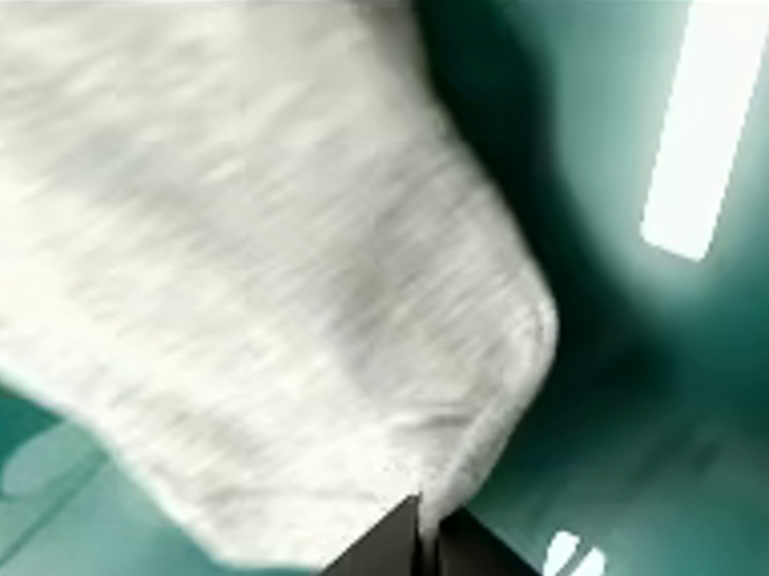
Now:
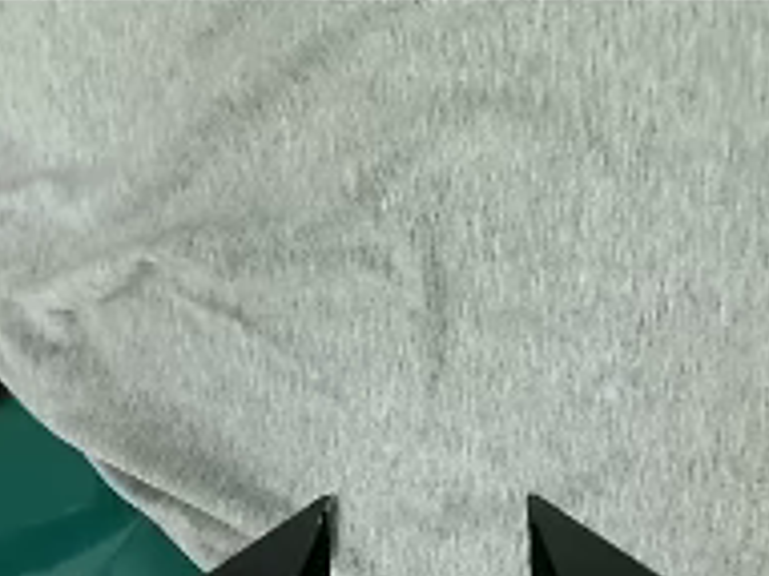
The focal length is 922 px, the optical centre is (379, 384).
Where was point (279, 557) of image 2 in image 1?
on the gripper
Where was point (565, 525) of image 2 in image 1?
on the gripper
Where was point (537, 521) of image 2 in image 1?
on the gripper
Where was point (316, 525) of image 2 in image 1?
on the gripper
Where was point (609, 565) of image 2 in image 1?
on the gripper
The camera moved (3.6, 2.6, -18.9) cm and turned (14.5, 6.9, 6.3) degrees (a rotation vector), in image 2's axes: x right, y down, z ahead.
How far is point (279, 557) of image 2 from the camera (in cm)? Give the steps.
In image 1: it moves with the camera, so can't triangulate
Depth ≈ 13.7 cm
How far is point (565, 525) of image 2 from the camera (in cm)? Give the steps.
In image 1: it moves with the camera, so can't triangulate
Depth ≈ 14.9 cm
